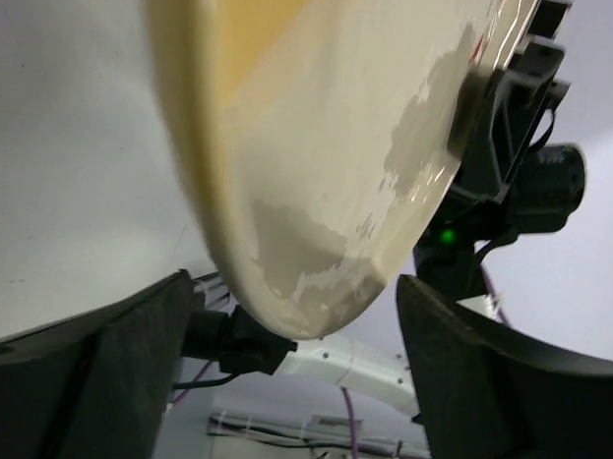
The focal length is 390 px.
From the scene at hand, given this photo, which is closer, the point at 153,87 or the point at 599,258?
the point at 153,87

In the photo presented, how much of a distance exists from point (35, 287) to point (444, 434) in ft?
0.858

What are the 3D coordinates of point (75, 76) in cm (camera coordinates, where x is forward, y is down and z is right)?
(26.0, -10.4, -15.7)

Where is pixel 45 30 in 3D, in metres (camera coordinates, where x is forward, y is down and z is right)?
(0.231, -0.119, -0.157)

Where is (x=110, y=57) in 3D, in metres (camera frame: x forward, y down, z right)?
(0.296, -0.133, -0.151)

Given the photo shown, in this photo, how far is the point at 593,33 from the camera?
699 mm

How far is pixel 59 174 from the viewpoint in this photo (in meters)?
0.258

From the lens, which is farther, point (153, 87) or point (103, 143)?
point (153, 87)

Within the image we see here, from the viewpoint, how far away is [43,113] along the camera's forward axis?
0.237m

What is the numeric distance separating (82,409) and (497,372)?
0.083 meters

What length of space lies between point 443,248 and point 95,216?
0.286 m

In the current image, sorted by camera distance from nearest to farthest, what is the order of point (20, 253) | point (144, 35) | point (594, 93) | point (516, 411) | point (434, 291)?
point (516, 411) < point (434, 291) < point (20, 253) < point (144, 35) < point (594, 93)

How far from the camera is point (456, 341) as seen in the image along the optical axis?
0.091 m

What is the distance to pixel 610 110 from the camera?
2.330 ft

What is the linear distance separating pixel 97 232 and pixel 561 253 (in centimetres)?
78.8

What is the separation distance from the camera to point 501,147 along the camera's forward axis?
19.5 cm

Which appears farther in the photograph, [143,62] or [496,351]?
[143,62]

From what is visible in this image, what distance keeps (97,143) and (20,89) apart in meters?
0.078

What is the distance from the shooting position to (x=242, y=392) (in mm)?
781

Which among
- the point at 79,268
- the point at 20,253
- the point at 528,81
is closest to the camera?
the point at 528,81

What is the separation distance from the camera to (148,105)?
36.2 cm

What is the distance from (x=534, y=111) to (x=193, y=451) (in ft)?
2.378

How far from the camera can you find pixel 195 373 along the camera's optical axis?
58.4cm
